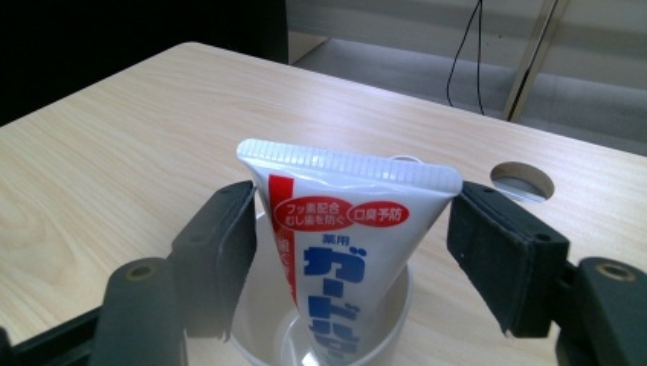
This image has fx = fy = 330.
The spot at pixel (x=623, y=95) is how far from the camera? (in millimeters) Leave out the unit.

1413

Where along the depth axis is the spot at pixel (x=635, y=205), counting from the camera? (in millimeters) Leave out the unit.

258

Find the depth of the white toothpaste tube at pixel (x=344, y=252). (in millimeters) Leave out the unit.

97

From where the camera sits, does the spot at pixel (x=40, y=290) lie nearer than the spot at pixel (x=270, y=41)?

yes

